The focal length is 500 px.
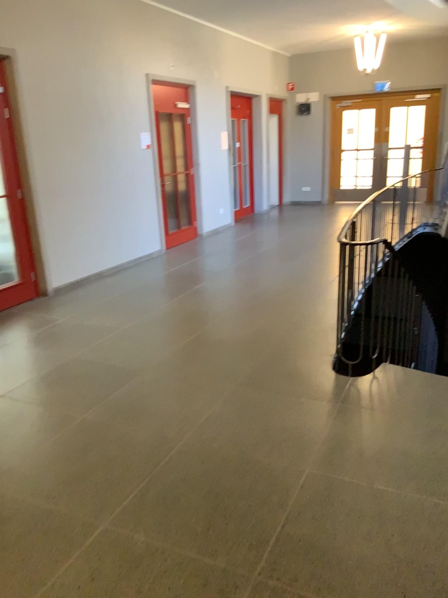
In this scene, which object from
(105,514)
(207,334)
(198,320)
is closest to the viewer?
(105,514)

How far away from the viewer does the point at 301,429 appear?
2.73 m

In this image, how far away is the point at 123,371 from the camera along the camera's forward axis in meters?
3.54

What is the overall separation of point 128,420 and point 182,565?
3.70ft

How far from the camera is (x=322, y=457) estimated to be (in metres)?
2.48

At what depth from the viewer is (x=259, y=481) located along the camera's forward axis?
7.64 feet

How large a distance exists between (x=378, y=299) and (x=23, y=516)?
2464 mm

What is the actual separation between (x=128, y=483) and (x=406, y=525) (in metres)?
1.24

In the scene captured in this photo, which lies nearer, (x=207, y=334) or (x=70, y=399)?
(x=70, y=399)

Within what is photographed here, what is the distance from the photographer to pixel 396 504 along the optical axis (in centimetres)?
213

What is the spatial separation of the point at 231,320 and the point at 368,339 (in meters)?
1.48

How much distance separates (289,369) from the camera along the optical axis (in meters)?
3.46

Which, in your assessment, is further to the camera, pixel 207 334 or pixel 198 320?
pixel 198 320

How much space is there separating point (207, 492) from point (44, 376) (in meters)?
1.75

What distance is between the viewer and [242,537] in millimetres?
1998

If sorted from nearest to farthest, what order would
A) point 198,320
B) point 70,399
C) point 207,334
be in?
point 70,399 < point 207,334 < point 198,320

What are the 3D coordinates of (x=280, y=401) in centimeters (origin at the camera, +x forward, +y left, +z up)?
(303, -35, -67)

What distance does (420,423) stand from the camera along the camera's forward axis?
8.98 feet

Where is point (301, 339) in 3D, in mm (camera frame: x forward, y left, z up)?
(3996, -627, -372)

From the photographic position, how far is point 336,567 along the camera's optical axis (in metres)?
1.84

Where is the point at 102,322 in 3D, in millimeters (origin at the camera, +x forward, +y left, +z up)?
(4547, 1102, -274)

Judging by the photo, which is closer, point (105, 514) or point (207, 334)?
point (105, 514)

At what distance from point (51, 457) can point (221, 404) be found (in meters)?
1.01
